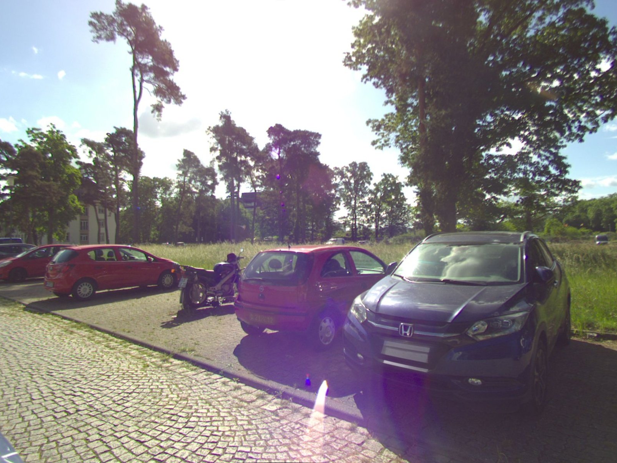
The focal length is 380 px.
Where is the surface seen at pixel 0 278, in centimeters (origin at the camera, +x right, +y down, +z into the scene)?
(-1219, 182, 1447)

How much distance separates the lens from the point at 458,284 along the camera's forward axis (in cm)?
406

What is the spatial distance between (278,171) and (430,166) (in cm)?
4234

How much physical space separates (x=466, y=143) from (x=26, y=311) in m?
21.6

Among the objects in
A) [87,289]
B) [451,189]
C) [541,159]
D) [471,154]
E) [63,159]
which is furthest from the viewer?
[63,159]

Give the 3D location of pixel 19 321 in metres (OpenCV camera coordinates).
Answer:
(-6.09, 1.85, 7.74)

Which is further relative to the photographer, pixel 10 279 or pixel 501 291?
pixel 10 279

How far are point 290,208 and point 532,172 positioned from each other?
125ft

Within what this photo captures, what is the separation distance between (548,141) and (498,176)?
24.8 feet

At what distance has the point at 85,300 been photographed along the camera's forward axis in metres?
9.91

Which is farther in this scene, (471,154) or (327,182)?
(327,182)

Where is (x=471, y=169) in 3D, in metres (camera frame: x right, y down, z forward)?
(10.60, -3.97, 25.93)

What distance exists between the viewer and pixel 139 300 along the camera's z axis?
10572mm

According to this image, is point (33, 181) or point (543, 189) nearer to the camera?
point (543, 189)

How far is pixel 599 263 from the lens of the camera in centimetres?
760

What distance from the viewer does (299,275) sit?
5.21 meters

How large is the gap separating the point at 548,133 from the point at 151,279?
878 inches

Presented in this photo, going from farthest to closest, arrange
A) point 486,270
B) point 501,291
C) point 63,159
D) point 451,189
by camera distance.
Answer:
point 63,159
point 451,189
point 486,270
point 501,291

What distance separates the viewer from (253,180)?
63.5 metres

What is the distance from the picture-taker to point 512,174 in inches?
1062

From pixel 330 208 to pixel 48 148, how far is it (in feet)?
163

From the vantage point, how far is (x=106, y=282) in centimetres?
1037

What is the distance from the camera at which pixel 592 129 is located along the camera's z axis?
29.8 m
